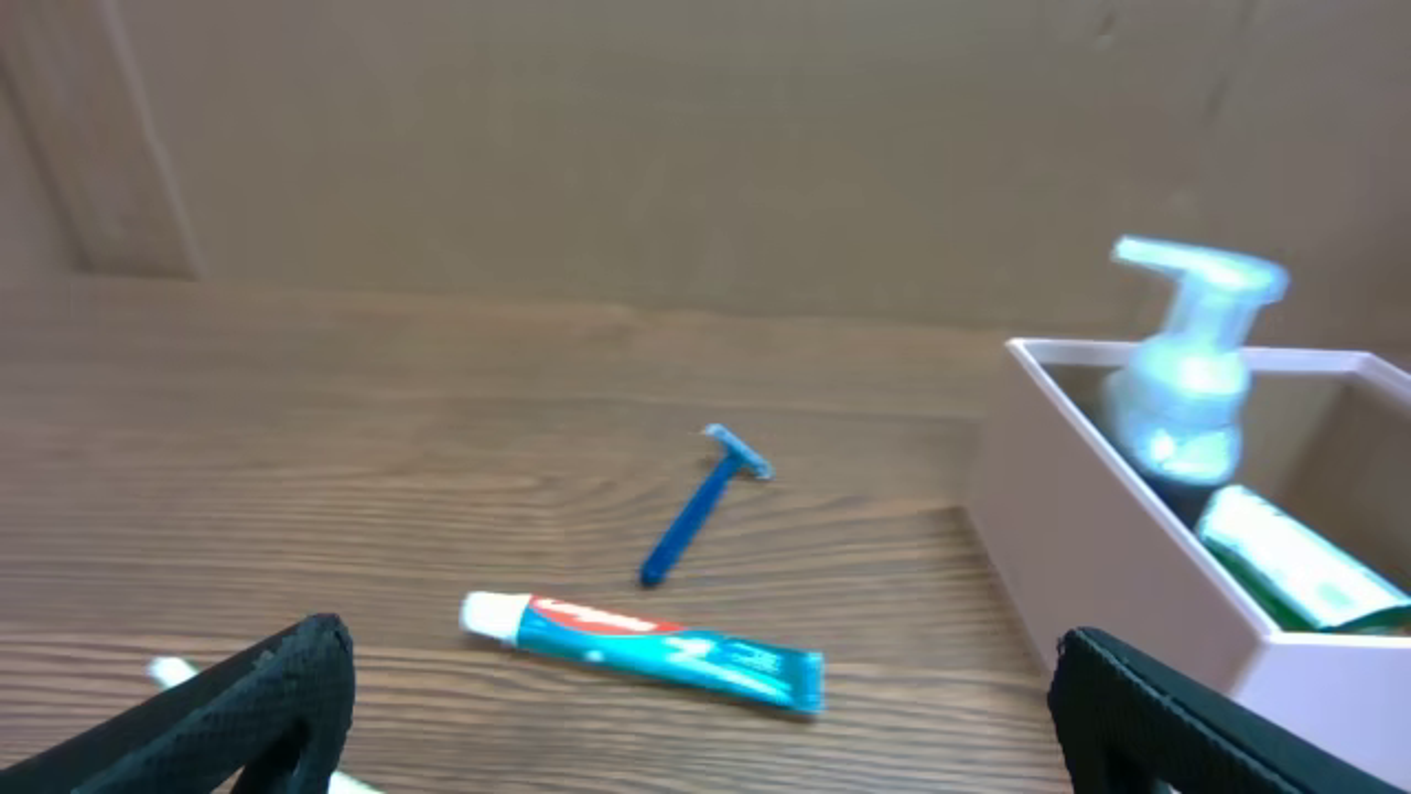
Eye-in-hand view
[INFO] the tube at [733, 664] aperture needed: 20 millimetres
